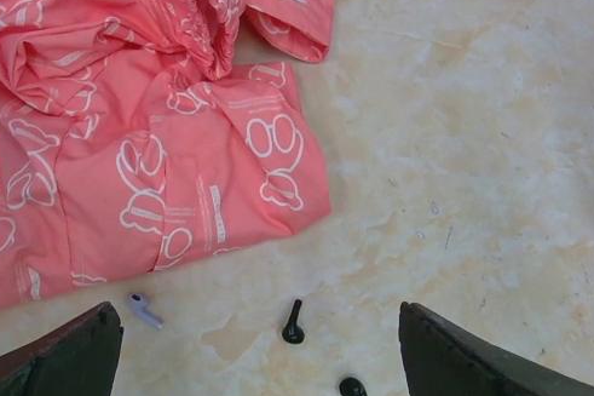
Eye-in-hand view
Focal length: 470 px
Does a band rising from the image's bottom edge touch the tiny black stemmed earbud at (352,390) before it touches the pale purple earbud at (137,302)? Answer: yes
With x increasing rightward in the image, would sorting the list [the pale purple earbud at (137,302), the tiny black stemmed earbud at (352,390)] by ascending x leave it unchanged? Answer: yes
Which way should a virtual pan shift the view, left or right, so that the pink cloth at (137,156) drifts toward the edge? Answer: right
If you edit the photo so the tiny black stemmed earbud at (352,390) and the pale purple earbud at (137,302) trade places, would the pale purple earbud at (137,302) then be on the left or right of the tiny black stemmed earbud at (352,390)? Answer: right
